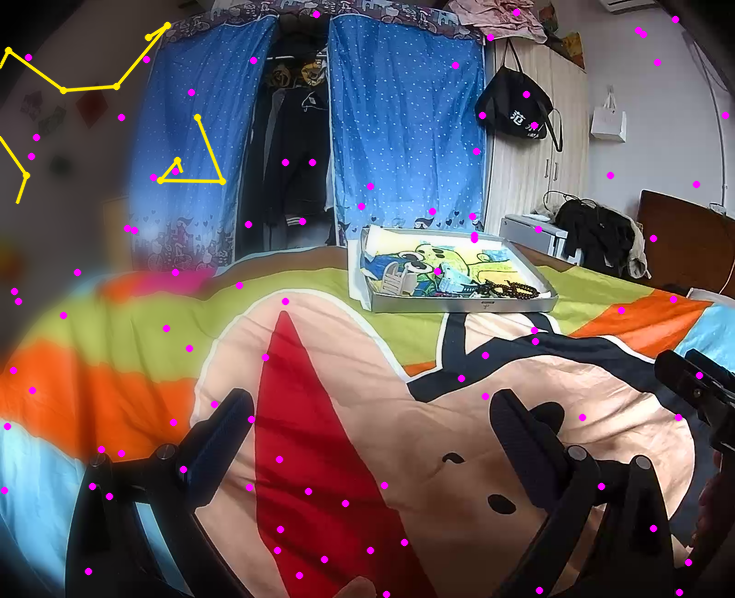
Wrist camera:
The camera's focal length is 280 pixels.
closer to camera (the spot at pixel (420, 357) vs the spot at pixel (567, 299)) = spot at pixel (420, 357)
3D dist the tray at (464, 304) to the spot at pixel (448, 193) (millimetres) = 811
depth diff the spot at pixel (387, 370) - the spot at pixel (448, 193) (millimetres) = -686
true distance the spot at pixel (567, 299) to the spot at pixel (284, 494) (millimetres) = 574
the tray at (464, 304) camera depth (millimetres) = 422
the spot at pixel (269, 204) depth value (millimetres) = 1054
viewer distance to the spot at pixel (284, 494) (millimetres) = 209
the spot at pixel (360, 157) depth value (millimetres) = 1014
